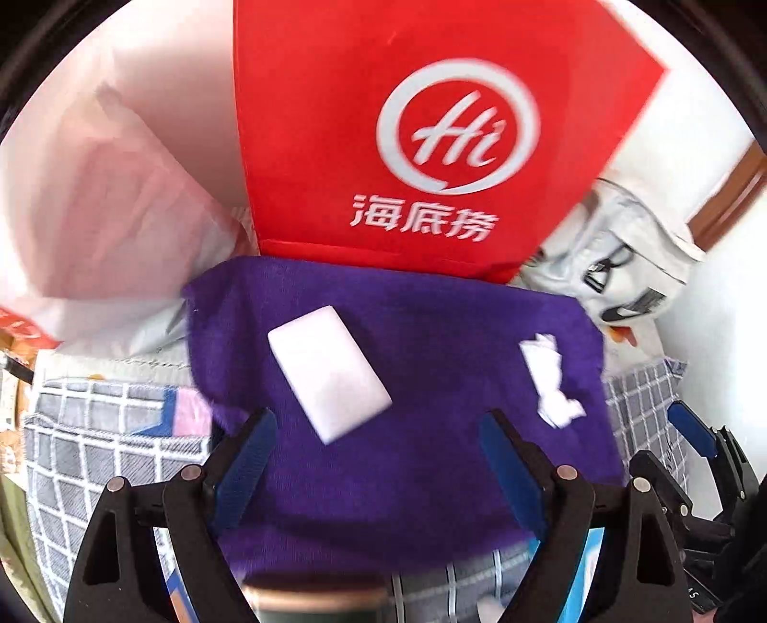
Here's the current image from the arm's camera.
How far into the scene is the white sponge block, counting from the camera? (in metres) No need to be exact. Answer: 0.18 m
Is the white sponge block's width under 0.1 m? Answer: Yes
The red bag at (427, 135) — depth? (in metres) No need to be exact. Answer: 0.12 m
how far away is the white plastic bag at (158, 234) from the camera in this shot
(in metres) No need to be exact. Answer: 0.13 m
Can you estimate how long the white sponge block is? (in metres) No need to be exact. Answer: 0.08 m
